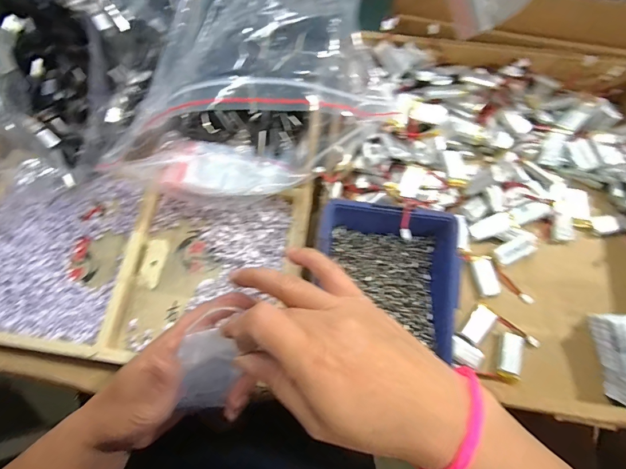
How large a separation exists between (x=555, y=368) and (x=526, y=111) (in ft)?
0.875

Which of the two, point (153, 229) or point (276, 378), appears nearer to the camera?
point (276, 378)

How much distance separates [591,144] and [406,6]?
248mm

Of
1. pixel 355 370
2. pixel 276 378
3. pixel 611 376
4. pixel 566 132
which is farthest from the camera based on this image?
pixel 566 132

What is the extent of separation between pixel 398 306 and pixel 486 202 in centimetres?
15.4

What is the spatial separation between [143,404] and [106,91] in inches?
12.60

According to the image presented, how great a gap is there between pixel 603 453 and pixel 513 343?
572 millimetres

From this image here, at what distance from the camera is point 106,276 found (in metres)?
0.355

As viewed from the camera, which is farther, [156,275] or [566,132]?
[566,132]

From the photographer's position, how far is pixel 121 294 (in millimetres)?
334

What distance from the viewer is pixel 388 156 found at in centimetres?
37.9

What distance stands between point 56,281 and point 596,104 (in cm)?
58.8

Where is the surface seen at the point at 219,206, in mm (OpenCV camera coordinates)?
(-101, -30, 377)

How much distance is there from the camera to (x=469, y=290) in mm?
366

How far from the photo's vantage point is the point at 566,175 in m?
0.411

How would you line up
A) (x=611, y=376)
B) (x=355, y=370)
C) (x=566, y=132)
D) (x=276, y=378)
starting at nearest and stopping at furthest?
(x=355, y=370)
(x=276, y=378)
(x=611, y=376)
(x=566, y=132)

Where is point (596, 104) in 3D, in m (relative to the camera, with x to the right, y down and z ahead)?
(0.301, -0.139, 0.396)

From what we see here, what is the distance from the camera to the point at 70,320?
1.096ft

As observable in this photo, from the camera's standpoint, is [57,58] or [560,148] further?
[560,148]

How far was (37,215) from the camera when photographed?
0.363 meters

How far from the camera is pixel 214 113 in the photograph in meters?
0.403

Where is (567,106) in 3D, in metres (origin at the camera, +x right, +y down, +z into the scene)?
(0.278, -0.141, 0.407)

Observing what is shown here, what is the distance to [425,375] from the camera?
0.187 metres
